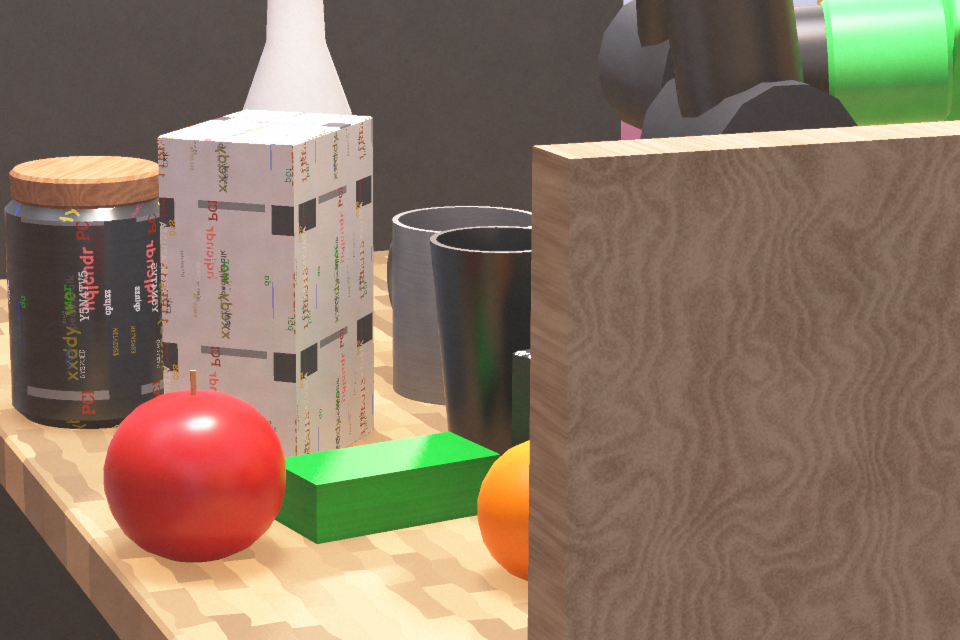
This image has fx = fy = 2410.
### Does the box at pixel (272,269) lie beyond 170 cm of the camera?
Nope

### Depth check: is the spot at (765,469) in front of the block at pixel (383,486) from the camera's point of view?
Yep

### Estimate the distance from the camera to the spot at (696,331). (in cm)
54.0 cm

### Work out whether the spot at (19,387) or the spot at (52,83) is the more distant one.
The spot at (52,83)

